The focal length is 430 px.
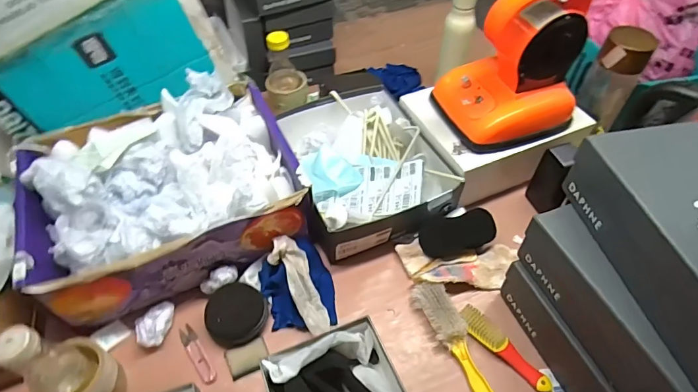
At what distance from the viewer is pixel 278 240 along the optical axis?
2.216 feet

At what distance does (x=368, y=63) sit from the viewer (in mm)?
1177

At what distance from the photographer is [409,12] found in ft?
3.917

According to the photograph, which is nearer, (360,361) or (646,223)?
(646,223)

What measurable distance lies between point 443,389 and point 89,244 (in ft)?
1.822

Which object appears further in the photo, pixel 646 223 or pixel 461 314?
pixel 461 314

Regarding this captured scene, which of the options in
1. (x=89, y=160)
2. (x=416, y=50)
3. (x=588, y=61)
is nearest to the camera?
(x=89, y=160)

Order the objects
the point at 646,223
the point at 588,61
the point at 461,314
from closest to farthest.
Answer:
the point at 646,223
the point at 461,314
the point at 588,61

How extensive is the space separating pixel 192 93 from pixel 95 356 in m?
0.433

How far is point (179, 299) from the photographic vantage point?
2.305ft

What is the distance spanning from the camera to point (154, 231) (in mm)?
614

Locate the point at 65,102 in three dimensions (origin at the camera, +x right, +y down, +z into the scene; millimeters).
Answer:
(-466, -154, 727)

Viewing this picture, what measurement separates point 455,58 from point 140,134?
0.647m

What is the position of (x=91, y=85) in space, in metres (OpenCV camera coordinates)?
(-0.423, -0.182, 0.727)

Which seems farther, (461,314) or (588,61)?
(588,61)

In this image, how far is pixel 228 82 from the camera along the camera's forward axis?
0.804 metres

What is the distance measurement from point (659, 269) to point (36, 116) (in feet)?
2.946

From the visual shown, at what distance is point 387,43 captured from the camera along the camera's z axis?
1.179 meters

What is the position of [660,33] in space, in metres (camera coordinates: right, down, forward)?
(0.583, -0.305, 0.808)

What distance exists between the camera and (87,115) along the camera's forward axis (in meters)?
0.753

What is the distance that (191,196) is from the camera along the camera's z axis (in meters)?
0.698

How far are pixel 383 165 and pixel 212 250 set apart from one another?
34.3cm

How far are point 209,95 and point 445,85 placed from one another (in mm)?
423
